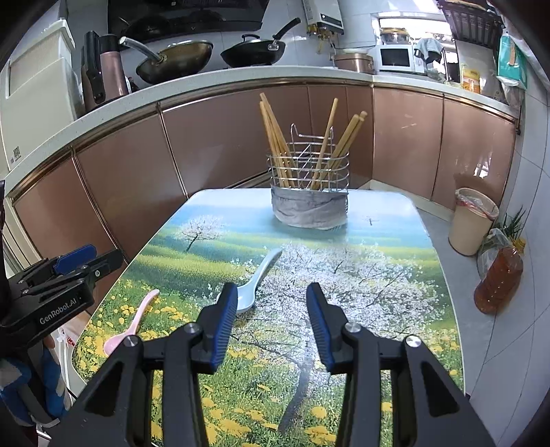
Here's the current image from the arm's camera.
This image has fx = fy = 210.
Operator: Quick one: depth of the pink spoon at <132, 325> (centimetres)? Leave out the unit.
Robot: 24.5
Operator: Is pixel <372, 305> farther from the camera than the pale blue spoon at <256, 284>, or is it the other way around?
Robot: pale blue spoon at <256, 284>
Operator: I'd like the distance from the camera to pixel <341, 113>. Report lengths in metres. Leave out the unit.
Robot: 0.852
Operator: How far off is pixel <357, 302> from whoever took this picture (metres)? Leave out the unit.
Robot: 0.252
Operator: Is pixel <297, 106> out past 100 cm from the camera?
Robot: Nope.
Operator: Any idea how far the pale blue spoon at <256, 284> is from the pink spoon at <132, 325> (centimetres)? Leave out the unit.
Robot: 20.6
